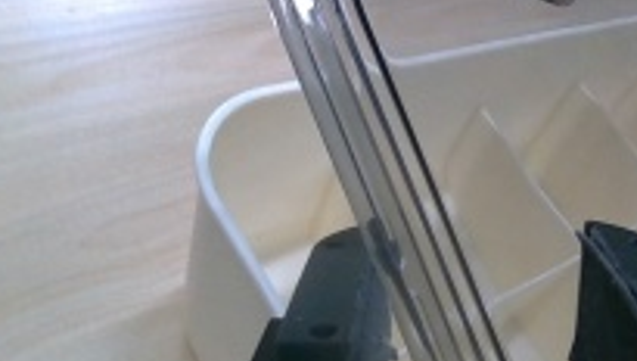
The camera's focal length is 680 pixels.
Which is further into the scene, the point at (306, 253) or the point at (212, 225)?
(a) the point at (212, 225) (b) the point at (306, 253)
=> b
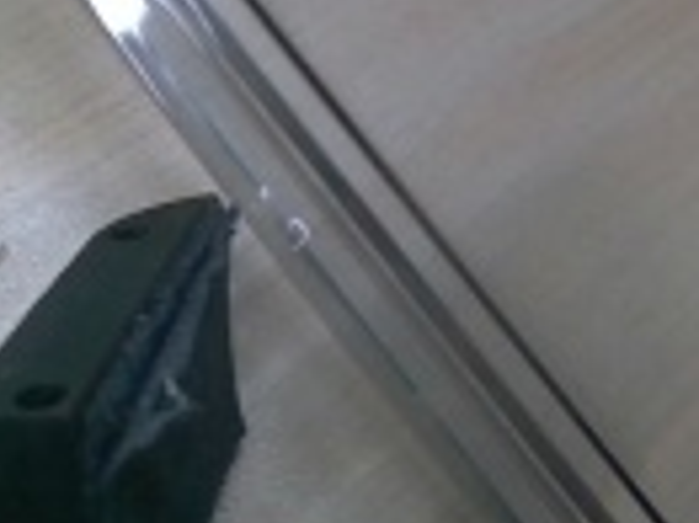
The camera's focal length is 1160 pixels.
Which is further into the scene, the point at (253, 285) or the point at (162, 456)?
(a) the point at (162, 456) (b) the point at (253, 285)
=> b
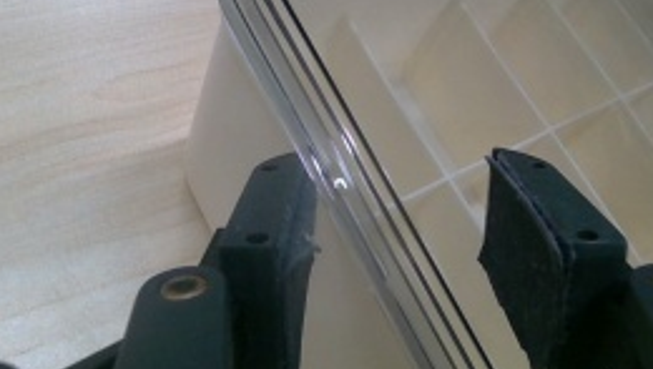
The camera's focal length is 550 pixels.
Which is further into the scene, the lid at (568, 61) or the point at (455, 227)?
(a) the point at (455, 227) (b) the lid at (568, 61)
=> b
